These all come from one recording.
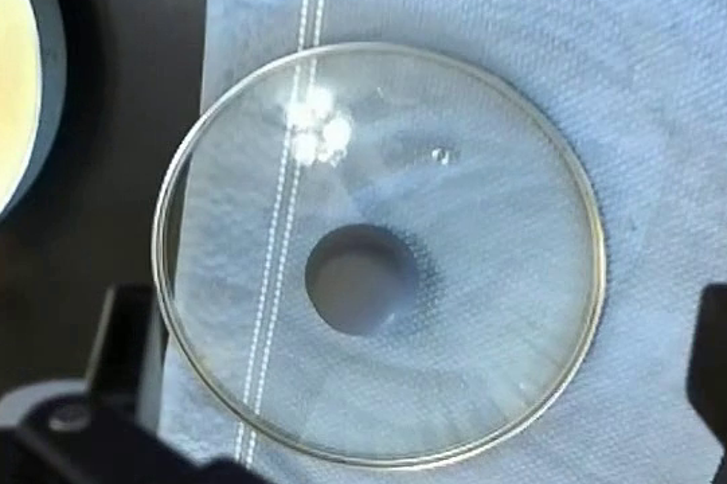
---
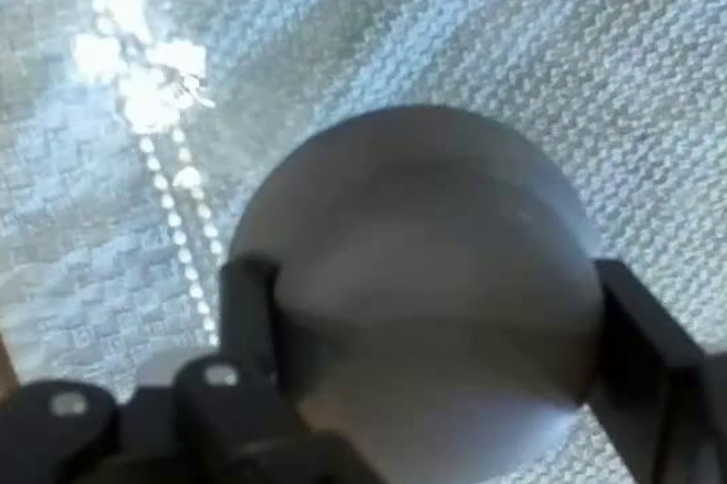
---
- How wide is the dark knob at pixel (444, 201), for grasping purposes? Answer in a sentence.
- A gripper closing on the dark knob at pixel (444, 201) needs an opening of about 5.3 centimetres.
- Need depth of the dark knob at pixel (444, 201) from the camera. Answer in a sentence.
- Looking through the camera, the dark knob at pixel (444, 201) is about 14.7 centimetres away.
